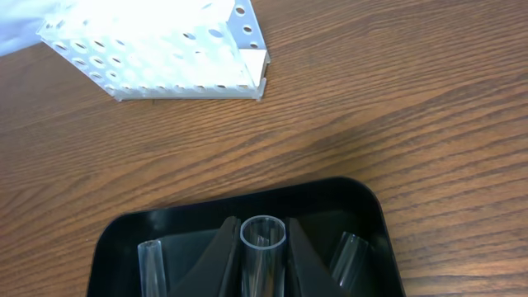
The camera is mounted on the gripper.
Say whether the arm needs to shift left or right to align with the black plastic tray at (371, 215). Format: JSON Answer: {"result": "right"}
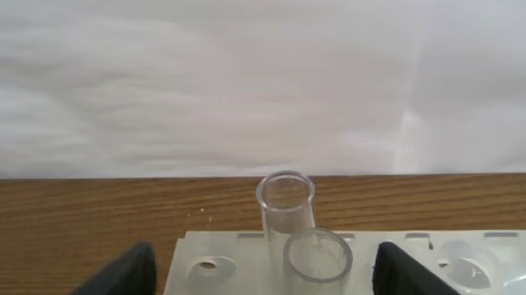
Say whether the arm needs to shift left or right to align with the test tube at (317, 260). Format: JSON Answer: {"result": "right"}
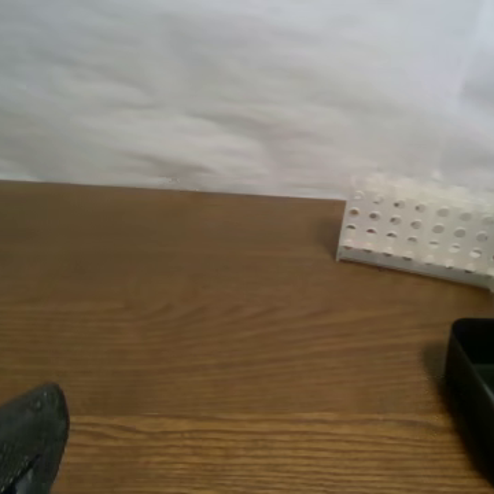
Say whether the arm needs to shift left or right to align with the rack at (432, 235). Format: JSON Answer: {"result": "right"}
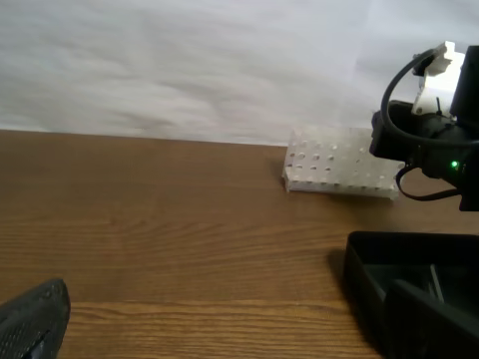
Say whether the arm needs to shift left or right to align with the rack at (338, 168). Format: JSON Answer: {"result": "right"}
